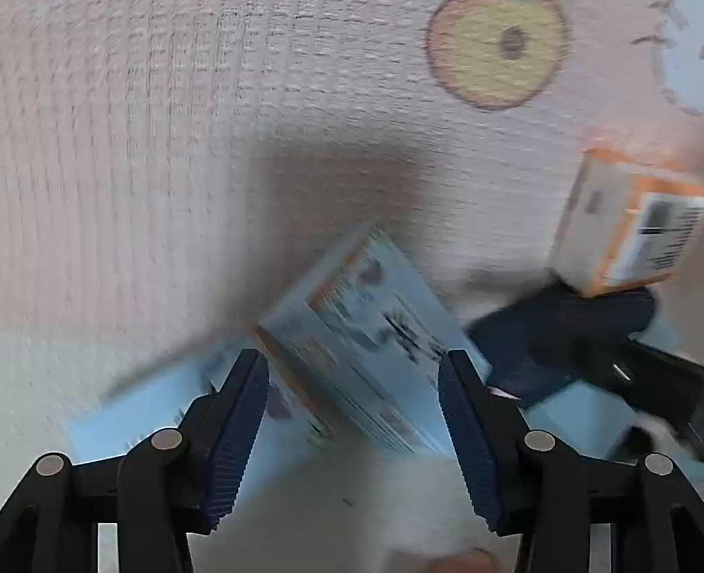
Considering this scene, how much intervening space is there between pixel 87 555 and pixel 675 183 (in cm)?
30.6

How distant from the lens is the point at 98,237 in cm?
18.2

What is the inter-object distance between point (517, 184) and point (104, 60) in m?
0.215

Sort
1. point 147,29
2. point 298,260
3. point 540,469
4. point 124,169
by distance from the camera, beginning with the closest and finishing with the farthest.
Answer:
1. point 540,469
2. point 147,29
3. point 124,169
4. point 298,260

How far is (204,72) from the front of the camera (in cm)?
15.3

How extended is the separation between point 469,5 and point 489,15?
0.010m

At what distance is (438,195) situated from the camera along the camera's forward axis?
21.0 cm

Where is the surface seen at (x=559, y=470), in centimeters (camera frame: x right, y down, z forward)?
(3.8, 3.5, 6.5)

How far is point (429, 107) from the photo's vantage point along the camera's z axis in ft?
0.587

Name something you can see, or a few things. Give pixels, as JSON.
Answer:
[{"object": "blue box", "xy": [360, 344]}]

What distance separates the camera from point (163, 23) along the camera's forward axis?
0.438 feet

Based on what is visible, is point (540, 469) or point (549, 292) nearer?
point (540, 469)

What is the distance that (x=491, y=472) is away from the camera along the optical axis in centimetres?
7.2

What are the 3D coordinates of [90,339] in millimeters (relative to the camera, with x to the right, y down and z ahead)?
(-130, 29, 179)

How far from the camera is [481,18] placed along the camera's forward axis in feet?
0.485

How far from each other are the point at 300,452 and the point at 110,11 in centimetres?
19.8

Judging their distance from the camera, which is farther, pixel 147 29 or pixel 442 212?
pixel 442 212

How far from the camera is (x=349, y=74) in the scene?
0.536ft
